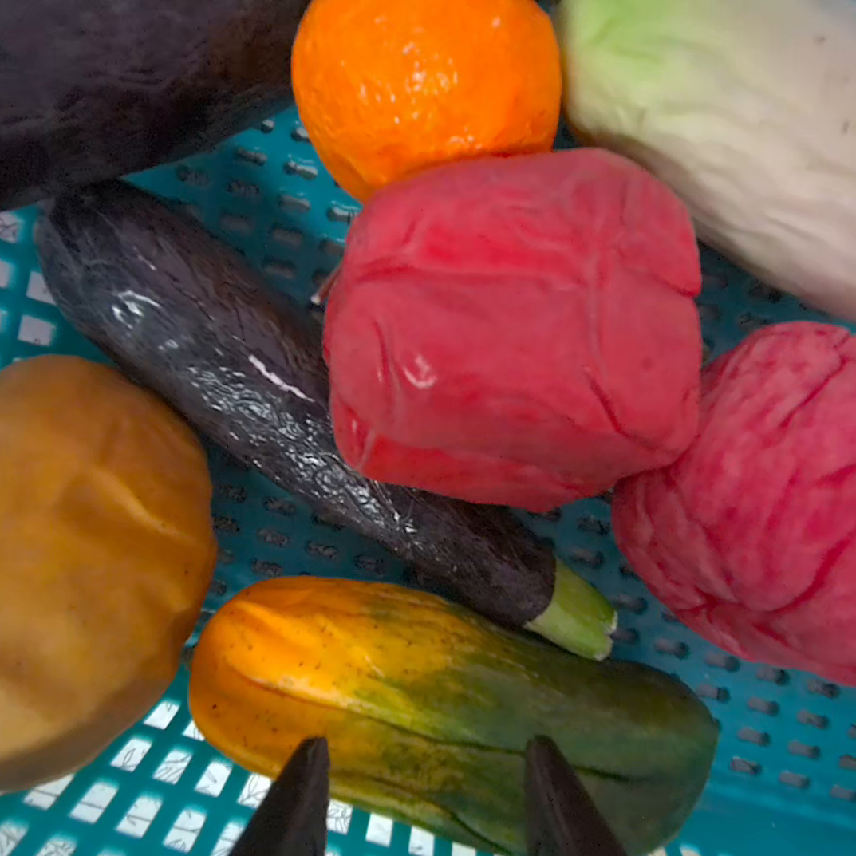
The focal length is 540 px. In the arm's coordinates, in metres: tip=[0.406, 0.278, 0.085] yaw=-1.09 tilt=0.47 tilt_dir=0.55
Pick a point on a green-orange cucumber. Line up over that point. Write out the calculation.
Green-orange cucumber: at (449, 704)
Going straight down, the gripper lands at: (426, 712)
Error right in the picture ≈ 0.005 m
Error up in the picture ≈ 0.001 m
Picture right, in the arm's axes = (cos(yaw), sin(yaw)) = (cos(-1.09), sin(-1.09)) = (0.462, -0.887)
Picture up, in the arm's axes = (-sin(yaw), cos(yaw)) = (0.887, 0.462)
Move = error right × picture right + error up × picture up = 0.005 × (0.462, -0.887) + 0.001 × (0.887, 0.462) = (0.003, -0.004) m
Target = tip + move = (0.406, 0.278) + (0.003, -0.004) = (0.409, 0.274) m
Length of the move = √(0.003² + (-0.004)²) = 0.005 m
Lined up already (within 0.02 m)? 0.005 < 0.02, so yes
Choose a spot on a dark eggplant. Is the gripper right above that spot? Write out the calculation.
Dark eggplant: at (267, 389)
Going straight down, the gripper lands at: (426, 712)
Error right in the picture ≈ -0.036 m
Error up in the picture ≈ 0.067 m
Picture right, in the arm's axes = (cos(yaw), sin(yaw)) = (cos(-1.09), sin(-1.09)) = (0.462, -0.887)
Picture up, in the arm's axes = (-sin(yaw), cos(yaw)) = (0.887, 0.462)
Move = error right × picture right + error up × picture up = -0.036 × (0.462, -0.887) + 0.067 × (0.887, 0.462) = (0.043, 0.063) m
Target = tip + move = (0.406, 0.278) + (0.043, 0.063) = (0.449, 0.341) m
Length of the move = √(0.043² + 0.063²) = 0.076 m
Lined up (within 0.02 m)? 0.076 ≥ 0.02, so no
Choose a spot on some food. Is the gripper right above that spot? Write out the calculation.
Food: at (513, 332)
Going straight down, the gripper lands at: (426, 712)
Error right in the picture ≈ 0.016 m
Error up in the picture ≈ 0.071 m
Picture right, in the arm's axes = (cos(yaw), sin(yaw)) = (cos(-1.09), sin(-1.09)) = (0.462, -0.887)
Picture up, in the arm's axes = (-sin(yaw), cos(yaw)) = (0.887, 0.462)
Move = error right × picture right + error up × picture up = 0.016 × (0.462, -0.887) + 0.071 × (0.887, 0.462) = (0.070, 0.019) m
Target = tip + move = (0.406, 0.278) + (0.070, 0.019) = (0.476, 0.297) m
Length of the move = √(0.070² + 0.019²) = 0.073 m
Lined up (within 0.02 m)? 0.073 ≥ 0.02, so no
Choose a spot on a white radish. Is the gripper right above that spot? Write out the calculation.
White radish: at (832, 158)
Going straight down, the gripper lands at: (426, 712)
Error right in the picture ≈ 0.077 m
Error up in the picture ≈ 0.105 m
Picture right, in the arm's axes = (cos(yaw), sin(yaw)) = (cos(-1.09), sin(-1.09)) = (0.462, -0.887)
Picture up, in the arm's axes = (-sin(yaw), cos(yaw)) = (0.887, 0.462)
Move = error right × picture right + error up × picture up = 0.077 × (0.462, -0.887) + 0.105 × (0.887, 0.462) = (0.129, -0.020) m
Target = tip + move = (0.406, 0.278) + (0.129, -0.020) = (0.535, 0.258) m
Length of the move = √(0.129² + (-0.020)²) = 0.131 m
Lined up (within 0.02 m)? 0.131 ≥ 0.02, so no
